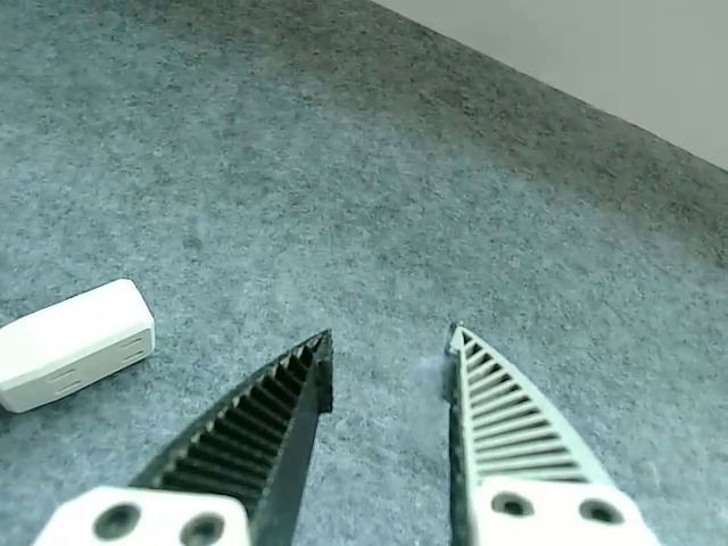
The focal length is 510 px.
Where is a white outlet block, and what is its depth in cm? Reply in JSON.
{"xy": [74, 342], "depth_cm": 15.8}
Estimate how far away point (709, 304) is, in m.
0.31
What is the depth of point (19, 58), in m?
0.24
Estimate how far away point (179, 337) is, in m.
0.20
